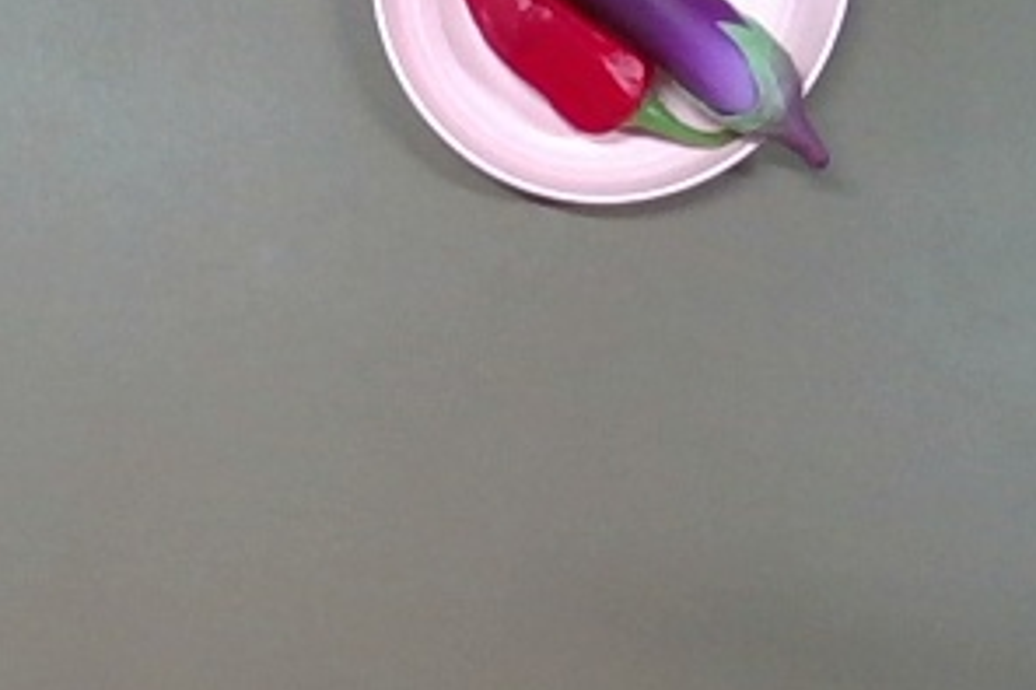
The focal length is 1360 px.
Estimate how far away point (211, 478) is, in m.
0.628
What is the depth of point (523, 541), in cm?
62.5
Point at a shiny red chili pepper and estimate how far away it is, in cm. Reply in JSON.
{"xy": [596, 82], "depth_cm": 56.2}
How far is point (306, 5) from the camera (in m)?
0.594
